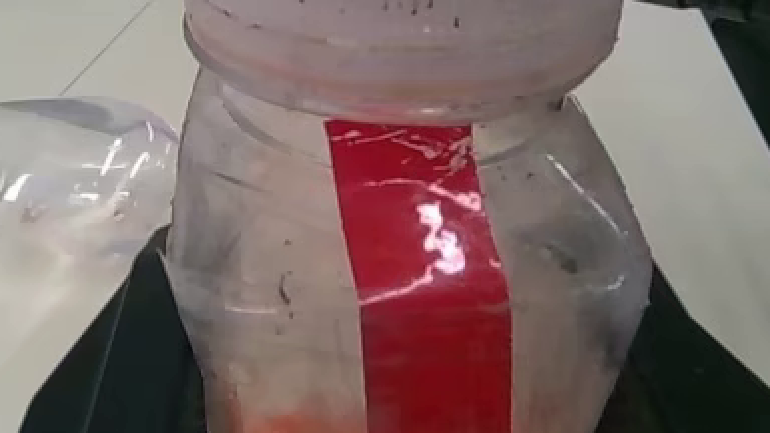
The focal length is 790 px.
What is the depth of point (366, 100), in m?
0.058
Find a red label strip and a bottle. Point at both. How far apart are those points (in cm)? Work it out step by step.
Red label strip: at (413, 218), depth ≈ 5.8 cm
Bottle: at (409, 260), depth ≈ 5.8 cm
Difference across the image ≈ 0.3 cm
Depth difference = 5.8 - 5.8 = 0.0 cm
Straight-line distance = sqrt(difference across the image^2 + depth difference^2) = sqrt(0.3^2 + 0.0^2) = 0.3 cm
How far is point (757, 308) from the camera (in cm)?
29.4
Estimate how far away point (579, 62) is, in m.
0.061
